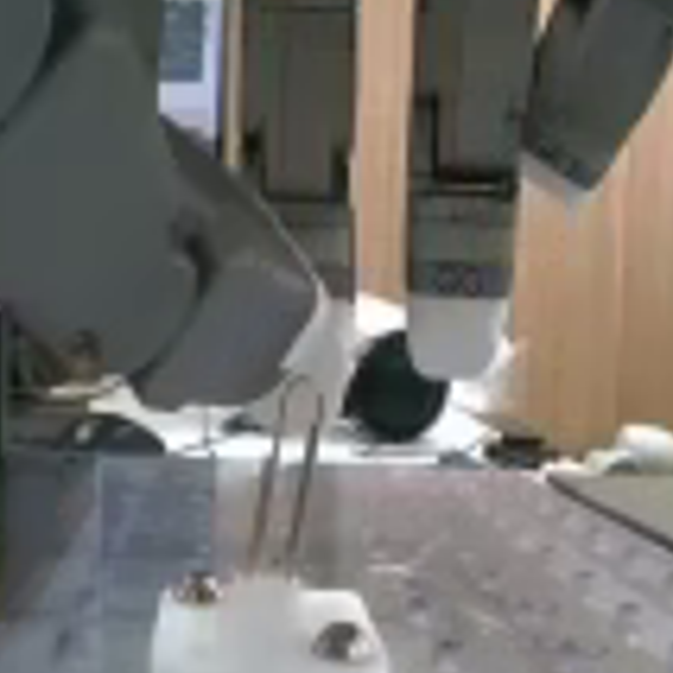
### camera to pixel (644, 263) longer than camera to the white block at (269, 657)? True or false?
True

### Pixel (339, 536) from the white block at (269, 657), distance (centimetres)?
11.5

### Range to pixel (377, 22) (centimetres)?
263.4

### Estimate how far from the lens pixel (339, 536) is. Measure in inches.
10.2

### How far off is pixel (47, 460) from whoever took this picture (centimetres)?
30.9

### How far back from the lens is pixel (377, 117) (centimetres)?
262.5

